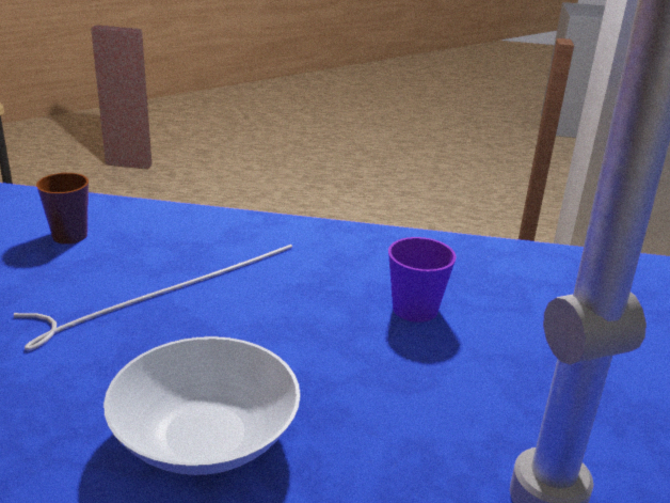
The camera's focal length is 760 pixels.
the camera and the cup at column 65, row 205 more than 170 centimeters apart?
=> no
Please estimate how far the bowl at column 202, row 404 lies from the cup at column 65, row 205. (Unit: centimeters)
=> 38.9
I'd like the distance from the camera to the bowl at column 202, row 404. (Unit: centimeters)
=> 76.8
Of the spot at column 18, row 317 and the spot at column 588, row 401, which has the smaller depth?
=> spot at column 588, row 401
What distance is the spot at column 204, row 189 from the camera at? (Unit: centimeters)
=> 289.0
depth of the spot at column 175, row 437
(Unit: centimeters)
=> 72.6
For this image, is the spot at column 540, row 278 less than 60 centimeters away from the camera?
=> no
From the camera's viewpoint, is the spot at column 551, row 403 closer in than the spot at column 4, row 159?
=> yes
